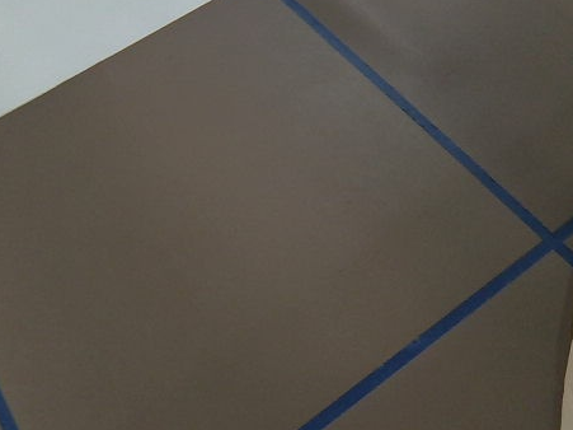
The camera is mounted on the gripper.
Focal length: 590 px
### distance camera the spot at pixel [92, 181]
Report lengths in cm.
roughly 51.4 centimeters

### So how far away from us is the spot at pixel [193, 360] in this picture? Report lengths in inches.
roughly 17.0 inches

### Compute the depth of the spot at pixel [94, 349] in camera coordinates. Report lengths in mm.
roughly 440 millimeters

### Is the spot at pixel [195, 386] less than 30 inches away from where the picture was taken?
yes

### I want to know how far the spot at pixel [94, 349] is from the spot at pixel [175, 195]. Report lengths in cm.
roughly 14.1 centimeters

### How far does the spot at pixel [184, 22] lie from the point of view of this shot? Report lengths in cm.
roughly 60.0 centimeters

